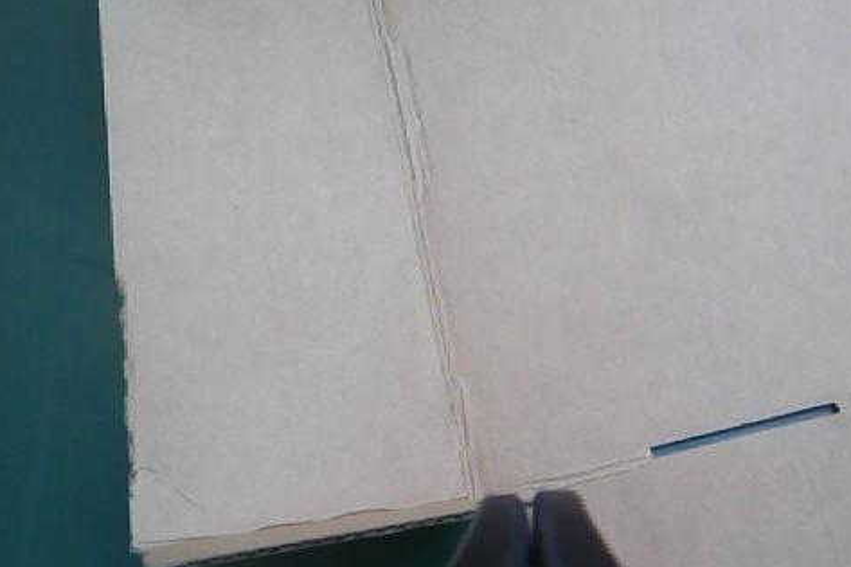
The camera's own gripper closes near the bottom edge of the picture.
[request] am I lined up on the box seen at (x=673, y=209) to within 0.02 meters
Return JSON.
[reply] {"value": false}
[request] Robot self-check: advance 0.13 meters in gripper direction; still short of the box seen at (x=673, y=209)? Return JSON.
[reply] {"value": true}
